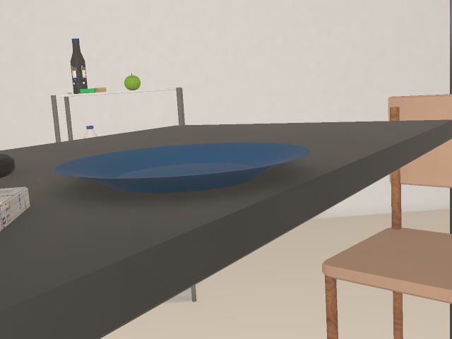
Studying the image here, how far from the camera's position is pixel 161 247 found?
25.8 centimetres

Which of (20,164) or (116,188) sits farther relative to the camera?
(20,164)

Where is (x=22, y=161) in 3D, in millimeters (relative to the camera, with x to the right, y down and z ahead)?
(-253, -10, 662)

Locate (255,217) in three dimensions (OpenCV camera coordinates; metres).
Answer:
(0.018, 0.030, 0.333)

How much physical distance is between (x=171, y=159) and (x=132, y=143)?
30.5 cm

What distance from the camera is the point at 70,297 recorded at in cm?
21.2

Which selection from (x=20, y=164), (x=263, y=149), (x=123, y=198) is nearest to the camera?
(x=123, y=198)

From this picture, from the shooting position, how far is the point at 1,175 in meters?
0.520

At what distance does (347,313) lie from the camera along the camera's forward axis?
6.869 ft

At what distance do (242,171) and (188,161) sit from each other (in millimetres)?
161

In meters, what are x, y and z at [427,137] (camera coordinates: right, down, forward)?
(0.273, -0.043, 0.720)

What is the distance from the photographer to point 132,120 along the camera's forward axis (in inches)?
135.58

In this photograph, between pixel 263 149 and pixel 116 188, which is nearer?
pixel 116 188

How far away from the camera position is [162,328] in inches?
81.28

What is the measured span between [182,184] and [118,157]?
151 millimetres

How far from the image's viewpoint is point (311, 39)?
3.431 metres

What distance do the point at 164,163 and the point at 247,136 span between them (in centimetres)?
31.3

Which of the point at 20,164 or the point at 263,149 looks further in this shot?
the point at 20,164

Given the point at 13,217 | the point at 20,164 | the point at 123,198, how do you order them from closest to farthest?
the point at 13,217 < the point at 123,198 < the point at 20,164

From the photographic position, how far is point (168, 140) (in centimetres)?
82.0

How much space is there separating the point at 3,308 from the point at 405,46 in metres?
3.613

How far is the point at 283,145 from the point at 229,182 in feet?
0.386

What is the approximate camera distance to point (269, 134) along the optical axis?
821 millimetres
